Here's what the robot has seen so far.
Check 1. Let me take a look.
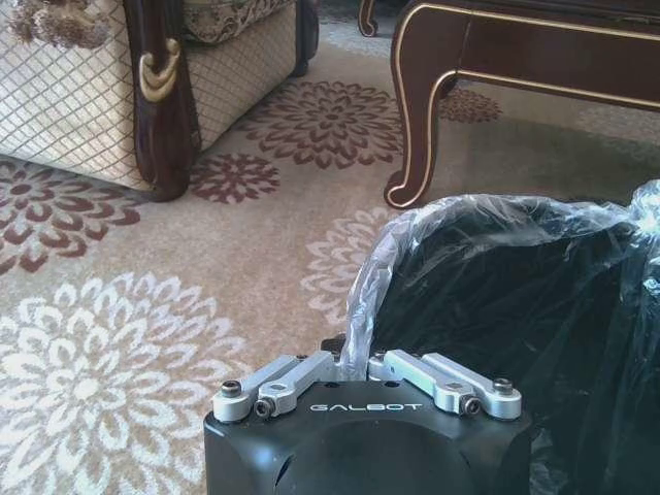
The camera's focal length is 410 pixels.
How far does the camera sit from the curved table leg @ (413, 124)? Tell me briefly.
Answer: Looks like 79.0 cm.
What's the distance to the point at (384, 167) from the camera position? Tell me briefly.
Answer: About 104.4 cm.
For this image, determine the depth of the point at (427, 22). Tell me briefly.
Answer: 66.5 cm or so.
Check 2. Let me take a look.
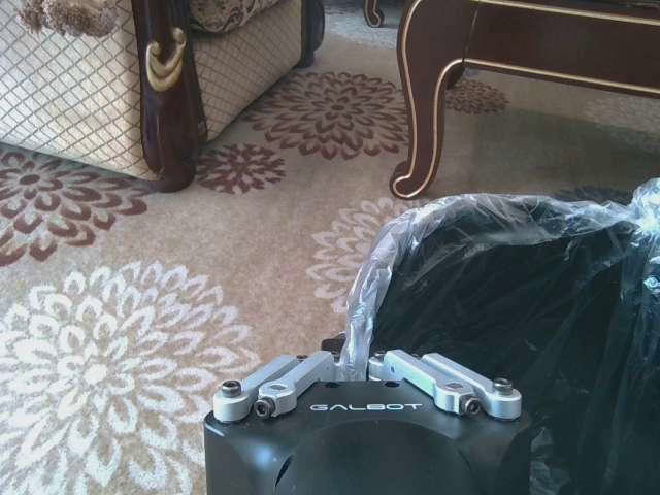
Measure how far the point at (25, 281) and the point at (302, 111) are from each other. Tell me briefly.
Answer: Straight line: 82.0 cm.
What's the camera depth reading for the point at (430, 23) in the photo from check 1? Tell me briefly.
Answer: It's 66.4 cm away.
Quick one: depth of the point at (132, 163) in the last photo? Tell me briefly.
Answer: 78.2 cm from the camera.
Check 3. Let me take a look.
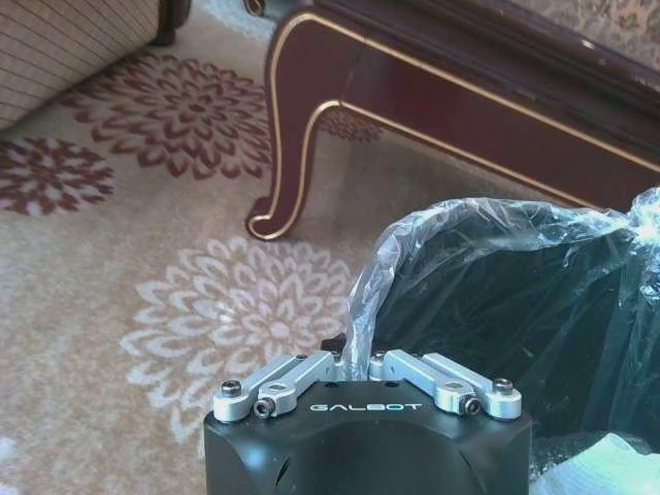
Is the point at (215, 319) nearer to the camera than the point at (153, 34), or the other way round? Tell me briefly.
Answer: The point at (215, 319) is closer.
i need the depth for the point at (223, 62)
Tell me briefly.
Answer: 126.7 cm or so.
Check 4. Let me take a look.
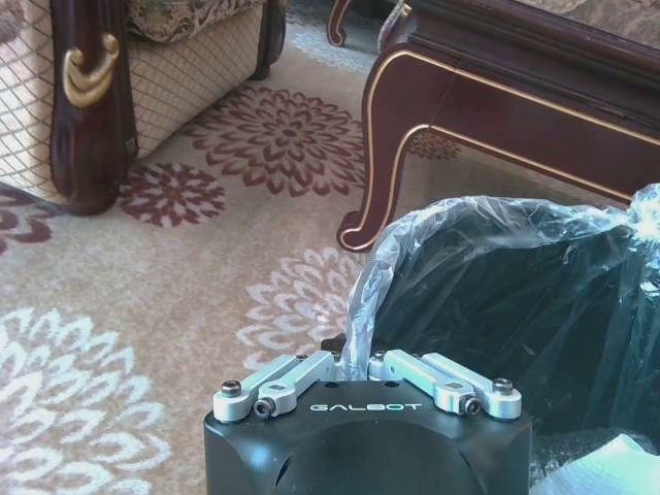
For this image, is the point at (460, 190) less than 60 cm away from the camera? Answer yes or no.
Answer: No.
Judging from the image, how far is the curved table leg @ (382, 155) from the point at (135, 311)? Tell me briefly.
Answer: Approximately 48.6 cm.
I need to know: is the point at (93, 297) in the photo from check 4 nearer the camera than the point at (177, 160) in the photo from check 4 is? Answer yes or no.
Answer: Yes.
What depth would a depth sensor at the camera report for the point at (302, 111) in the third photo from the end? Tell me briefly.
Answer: It's about 120.1 cm away.
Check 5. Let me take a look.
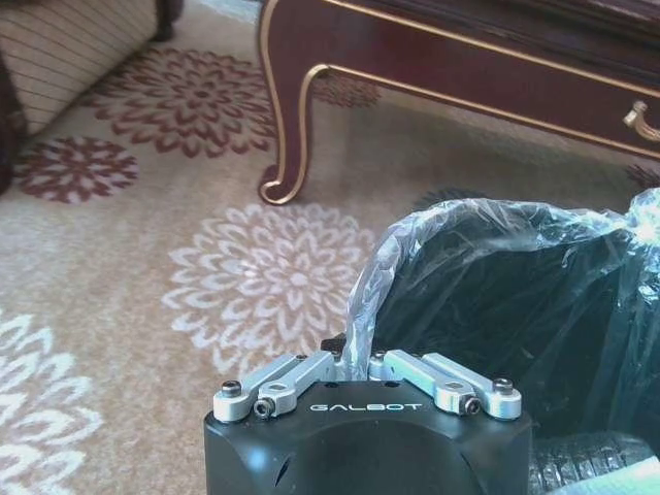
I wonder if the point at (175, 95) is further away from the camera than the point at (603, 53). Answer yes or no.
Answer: Yes.
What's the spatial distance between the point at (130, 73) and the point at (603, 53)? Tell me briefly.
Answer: My estimate is 109.0 cm.
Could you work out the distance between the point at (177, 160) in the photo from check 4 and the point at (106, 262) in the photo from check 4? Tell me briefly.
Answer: roughly 34.3 cm
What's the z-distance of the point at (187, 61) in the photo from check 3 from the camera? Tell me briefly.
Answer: Depth: 118.8 cm.
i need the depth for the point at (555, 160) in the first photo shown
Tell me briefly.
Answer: The camera is 113.2 cm from the point at (555, 160) in the first photo shown.
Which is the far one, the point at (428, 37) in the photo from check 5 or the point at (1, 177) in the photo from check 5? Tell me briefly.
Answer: That's the point at (1, 177) in the photo from check 5.
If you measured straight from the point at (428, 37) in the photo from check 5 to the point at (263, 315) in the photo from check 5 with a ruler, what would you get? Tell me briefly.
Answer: It comes to 50.2 cm.
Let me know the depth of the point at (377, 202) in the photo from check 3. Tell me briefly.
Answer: 102.0 cm from the camera.
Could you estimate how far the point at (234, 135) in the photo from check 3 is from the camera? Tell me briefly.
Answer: 100.6 cm.
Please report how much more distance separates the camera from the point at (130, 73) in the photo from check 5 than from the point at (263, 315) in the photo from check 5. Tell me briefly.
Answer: My estimate is 42.1 cm.
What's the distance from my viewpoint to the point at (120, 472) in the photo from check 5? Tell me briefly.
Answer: The depth is 47.8 cm.
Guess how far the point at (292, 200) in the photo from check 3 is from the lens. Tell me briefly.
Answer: 72.2 cm, roughly.
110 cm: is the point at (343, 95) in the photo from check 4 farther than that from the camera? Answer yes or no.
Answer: Yes.
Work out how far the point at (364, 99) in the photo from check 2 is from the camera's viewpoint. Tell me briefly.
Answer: Close to 128.8 cm.
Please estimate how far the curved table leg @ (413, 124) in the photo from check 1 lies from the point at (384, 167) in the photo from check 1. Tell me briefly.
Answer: My estimate is 25.8 cm.
